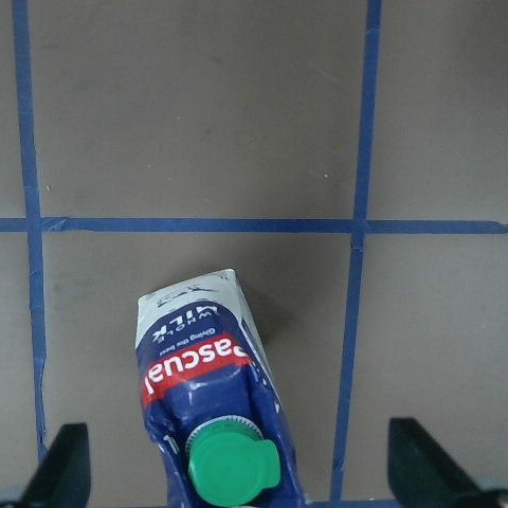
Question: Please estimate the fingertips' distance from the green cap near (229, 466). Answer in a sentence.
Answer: From the fingertips, the distance to the green cap near (229, 466) comes to 3.5 centimeters.

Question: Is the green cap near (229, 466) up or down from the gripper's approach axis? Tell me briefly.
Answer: You'd move down.

